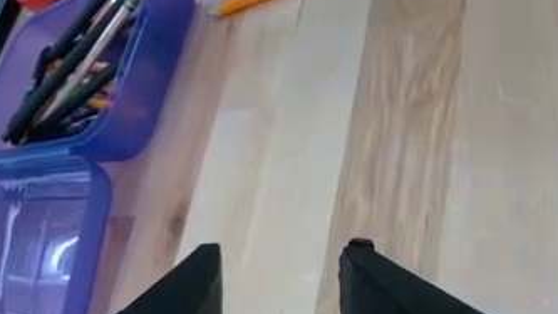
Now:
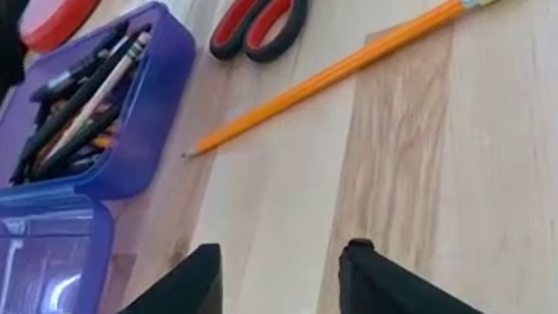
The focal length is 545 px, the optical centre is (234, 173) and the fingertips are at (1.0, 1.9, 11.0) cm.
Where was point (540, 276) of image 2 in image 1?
out of view
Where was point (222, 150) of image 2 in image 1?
[223, 107]
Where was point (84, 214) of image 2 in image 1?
[81, 176]
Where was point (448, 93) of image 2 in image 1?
[461, 48]
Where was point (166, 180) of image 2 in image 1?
[165, 140]
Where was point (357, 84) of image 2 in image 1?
[366, 36]
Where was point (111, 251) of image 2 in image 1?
[109, 213]
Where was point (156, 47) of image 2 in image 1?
[153, 4]
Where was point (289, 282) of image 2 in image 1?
[292, 245]
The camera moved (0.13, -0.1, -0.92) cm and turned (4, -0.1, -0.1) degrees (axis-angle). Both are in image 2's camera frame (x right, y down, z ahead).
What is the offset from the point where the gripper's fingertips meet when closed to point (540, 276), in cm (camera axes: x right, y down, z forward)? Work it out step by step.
Match in image 1: out of view, so can't triangulate
Estimated depth ≈ 17.1 cm
Right of the camera = (x - centre x) · depth / focal length = (540 - 234) · 17.1 / 545 = 9.6 cm
Down from the camera = (y - centre y) · depth / focal length = (276 - 173) · 17.1 / 545 = 3.2 cm
From the fingertips = (right, down, depth) - fingertips = (9.6, 3.2, 17.1) - (1.0, 1.9, 11.0) = (8.6, 1.3, 6.1) cm
Between the fingers? no
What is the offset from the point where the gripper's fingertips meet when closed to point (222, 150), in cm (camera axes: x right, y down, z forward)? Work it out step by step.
Match in image 1: (223, 107)
Lens distortion: small
Corrected for the turn = (223, 107) rotated by (-4, 0.1, 0.1) degrees = (224, 145)
Parallax in y = 145 - 150 = -5 px, too small to triangulate
Estimated depth ≈ 31.1 cm
Right of the camera = (x - centre x) · depth / focal length = (222 - 234) · 31.1 / 545 = -0.7 cm
Down from the camera = (y - centre y) · depth / focal length = (150 - 173) · 31.1 / 545 = -1.3 cm
From the fingertips = (right, down, depth) - fingertips = (-0.7, -1.3, 31.1) - (1.0, 1.9, 11.0) = (-1.7, -3.2, 20.1) cm
Between the fingers? no
